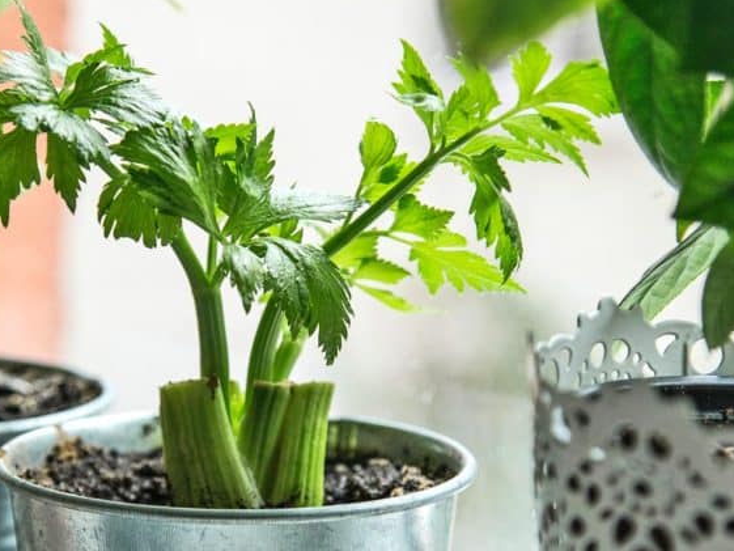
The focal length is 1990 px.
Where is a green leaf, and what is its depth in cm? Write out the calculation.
Pixel: (653, 90)
Edge pixels: (614, 4), (687, 166)
Span in pixels = √((687 − 614)² + (166 − 4)²) = 178 px
Real span ≈ 4.3 cm
Depth = focal length × real span / span in pixels = 1990 × 4.3 / 178 = 48.1 cm
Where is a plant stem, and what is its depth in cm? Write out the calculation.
Pixel: (334, 246)
Edge pixels: (247, 401), (491, 123)
Span in pixels = √((491 − 247)² + (401 − 123)²) = 370 px
Real span ≈ 10.6 cm
Depth = focal length × real span / span in pixels = 1990 × 10.6 / 370 = 57.0 cm
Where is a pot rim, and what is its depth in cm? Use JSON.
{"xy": [240, 513], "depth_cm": 52.6}
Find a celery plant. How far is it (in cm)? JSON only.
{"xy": [268, 228], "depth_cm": 57.4}
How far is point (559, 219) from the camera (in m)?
0.73
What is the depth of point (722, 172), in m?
0.44
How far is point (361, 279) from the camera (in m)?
0.62
